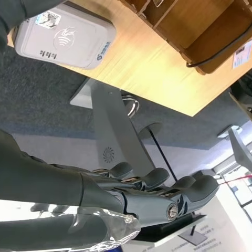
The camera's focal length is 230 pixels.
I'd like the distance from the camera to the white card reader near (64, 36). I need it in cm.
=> Depth: 32.2 cm.
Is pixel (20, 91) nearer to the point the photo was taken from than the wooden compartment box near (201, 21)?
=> No
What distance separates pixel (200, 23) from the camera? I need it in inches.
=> About 13.0 in.
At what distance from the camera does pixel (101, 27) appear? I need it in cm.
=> Pixel (101, 27) sits about 33.1 cm away.
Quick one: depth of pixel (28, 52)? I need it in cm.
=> Around 32.3 cm.
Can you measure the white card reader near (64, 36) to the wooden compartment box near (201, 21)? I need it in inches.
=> Somewhere around 7.9 in.
